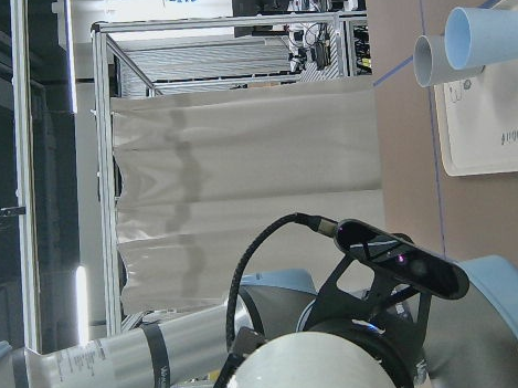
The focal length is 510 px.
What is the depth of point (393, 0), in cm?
114.1
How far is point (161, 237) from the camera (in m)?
1.899
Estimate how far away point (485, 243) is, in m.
0.784
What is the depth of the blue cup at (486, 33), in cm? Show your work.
Real size ~ 6.5 cm
Edges: (486, 9), (486, 64)
Size in the image = 64 - 9 = 55 px
Depth = focal length * real size / size in the image = 510 * 6.5 / 55 = 60.3 cm
